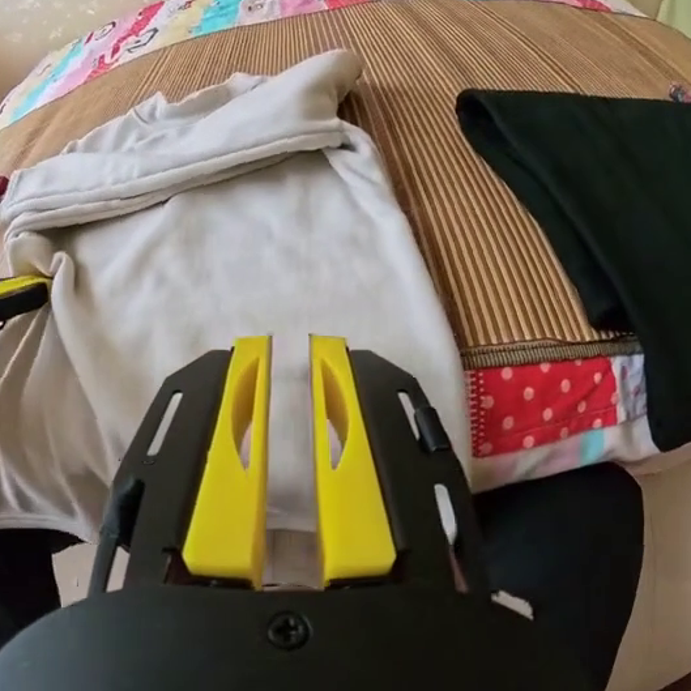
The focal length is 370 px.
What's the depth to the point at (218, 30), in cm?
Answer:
68.0 centimeters
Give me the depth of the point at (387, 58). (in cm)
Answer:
49.7 centimeters
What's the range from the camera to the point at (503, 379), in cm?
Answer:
25.0 centimeters
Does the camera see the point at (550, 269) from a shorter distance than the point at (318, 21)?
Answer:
yes
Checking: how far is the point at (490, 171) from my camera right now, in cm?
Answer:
34.9 centimeters
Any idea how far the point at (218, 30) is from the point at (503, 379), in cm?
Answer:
100.5 centimeters
